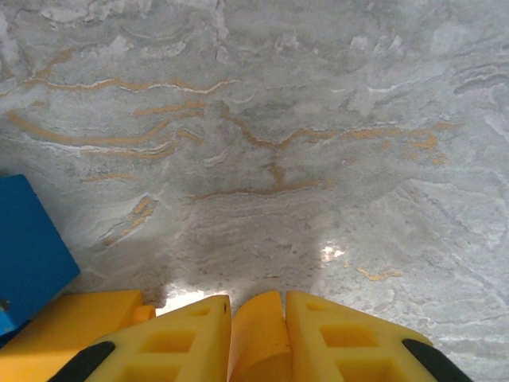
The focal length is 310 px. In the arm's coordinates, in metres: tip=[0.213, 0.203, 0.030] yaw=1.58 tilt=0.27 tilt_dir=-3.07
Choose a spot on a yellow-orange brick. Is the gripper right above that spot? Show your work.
Yellow-orange brick: pixel (254, 315)
Going straight down, the gripper lands at: (259, 288)
Offset right in the picture ≈ -0.001 m
Offset up in the picture ≈ -0.006 m
Picture right, in the arm's axes = (cos(yaw), sin(yaw)) = (cos(1.58), sin(1.58)) = (-0.009, 1.000)
Picture up, in the arm's axes = (-sin(yaw), cos(yaw)) = (-1.000, -0.009)
Move = offset right × picture right + offset up × picture up = -0.001 × (-0.009, 1.000) + (-0.006) × (-1.000, -0.009) = (0.006, -0.001) m
Goal = tip + move = (0.213, 0.203) + (0.006, -0.001) = (0.219, 0.202) m
Length of the move = √(0.006² + (-0.001)²) = 0.006 m
Lined up (within 0.02 m)? 0.006 < 0.02, so yes
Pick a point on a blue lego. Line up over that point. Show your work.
Blue lego: pixel (28, 247)
Going straight down, the gripper lands at: (259, 288)
Offset right in the picture ≈ -0.068 m
Offset up in the picture ≈ 0.020 m
Picture right, in the arm's axes = (cos(yaw), sin(yaw)) = (cos(1.58), sin(1.58)) = (-0.009, 1.000)
Picture up, in the arm's axes = (-sin(yaw), cos(yaw)) = (-1.000, -0.009)
Move = offset right × picture right + offset up × picture up = -0.068 × (-0.009, 1.000) + 0.020 × (-1.000, -0.009) = (-0.019, -0.068) m
Goal = tip + move = (0.213, 0.203) + (-0.019, -0.068) = (0.194, 0.135) m
Length of the move = √((-0.019)² + (-0.068)²) = 0.071 m
Lined up before the move (within 0.02 m)? 0.071 ≥ 0.02, so no
